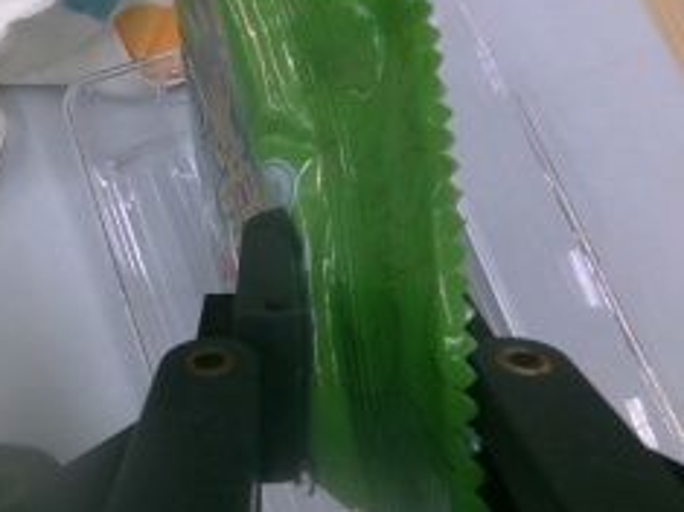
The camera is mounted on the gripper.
Input: Which is farther from the spot the photo was taken from, the packet at (344,138) or the tray at (141,199)?
Output: the tray
Input: how far away is the spot at pixel (152,173) from the camera in this shot
Report lengths in inches. A rough figure will do. Spell it out.
Output: eleven inches
Input: distance camera the spot at pixel (350,187)
Report lengths in inches. A rough figure will do. Spell it out.
Output: three inches
Input: Could you estimate how far the spot at pixel (470,7) is from the camera (inches)? A rough figure will do. Spell it out.
Output: thirteen inches
Input: How far does the spot at pixel (312,187) lie from the point of view of this shot (inches)? A rough figure will do. Spell it out.
Output: four inches
